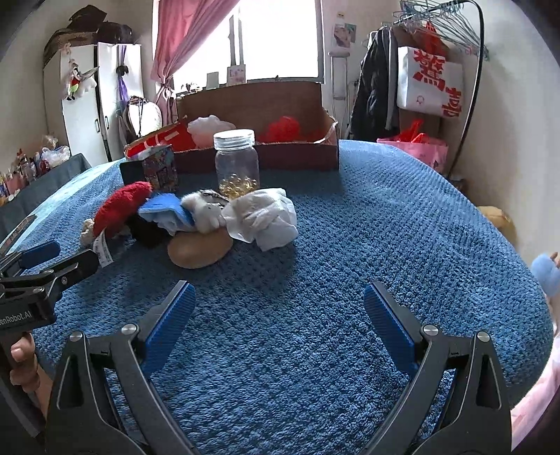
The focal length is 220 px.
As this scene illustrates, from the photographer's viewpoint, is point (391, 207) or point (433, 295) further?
point (391, 207)

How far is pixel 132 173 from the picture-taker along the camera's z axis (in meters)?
0.200

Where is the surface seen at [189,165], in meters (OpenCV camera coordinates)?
(-0.135, -0.089, 0.301)

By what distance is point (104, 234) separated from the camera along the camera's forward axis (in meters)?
0.140

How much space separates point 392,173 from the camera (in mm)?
296

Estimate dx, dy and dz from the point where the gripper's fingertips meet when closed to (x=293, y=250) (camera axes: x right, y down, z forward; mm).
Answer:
(11, -16, 38)

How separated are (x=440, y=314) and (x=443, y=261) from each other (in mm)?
54

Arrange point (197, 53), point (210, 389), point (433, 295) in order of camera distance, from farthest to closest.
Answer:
point (197, 53) > point (433, 295) > point (210, 389)

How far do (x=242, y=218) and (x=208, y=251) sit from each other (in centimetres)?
3.6

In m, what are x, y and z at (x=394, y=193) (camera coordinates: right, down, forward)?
(0.150, -0.040, 0.250)

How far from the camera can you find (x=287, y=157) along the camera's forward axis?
286 mm

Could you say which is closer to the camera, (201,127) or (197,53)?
(201,127)

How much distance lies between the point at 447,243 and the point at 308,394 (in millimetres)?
174

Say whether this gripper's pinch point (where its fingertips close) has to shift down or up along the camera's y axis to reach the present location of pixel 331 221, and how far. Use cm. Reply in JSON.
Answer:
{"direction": "up", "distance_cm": 3.8}

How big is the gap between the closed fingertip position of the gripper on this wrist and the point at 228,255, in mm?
54

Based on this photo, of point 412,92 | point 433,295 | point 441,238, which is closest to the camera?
point 433,295

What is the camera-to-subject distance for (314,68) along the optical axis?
1.612 m

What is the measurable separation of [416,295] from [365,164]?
254 mm

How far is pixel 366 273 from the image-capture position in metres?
0.141

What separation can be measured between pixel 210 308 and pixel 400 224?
0.587 ft

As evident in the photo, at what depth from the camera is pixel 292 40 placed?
147.5cm

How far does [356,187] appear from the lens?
25.7 cm

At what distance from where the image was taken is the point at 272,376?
8.7 centimetres

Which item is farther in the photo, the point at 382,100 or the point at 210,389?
the point at 382,100

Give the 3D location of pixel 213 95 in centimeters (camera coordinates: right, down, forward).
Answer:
(-16.5, -32.4, 46.2)

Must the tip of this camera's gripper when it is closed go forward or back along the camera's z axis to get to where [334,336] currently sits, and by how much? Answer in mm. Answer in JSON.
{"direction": "back", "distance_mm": 23}

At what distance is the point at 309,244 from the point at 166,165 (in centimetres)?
19.9
